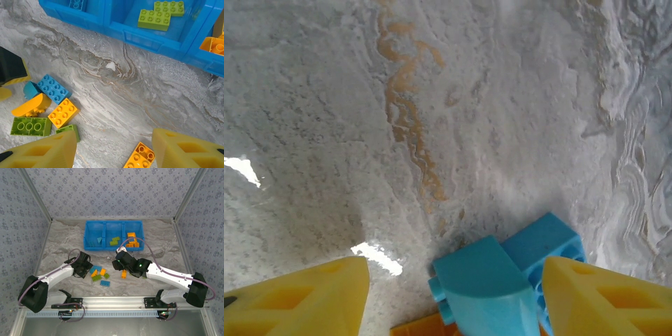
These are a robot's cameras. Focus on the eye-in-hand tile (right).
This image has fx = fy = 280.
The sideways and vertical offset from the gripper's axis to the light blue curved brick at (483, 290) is 10 millimetres right and 10 millimetres down.
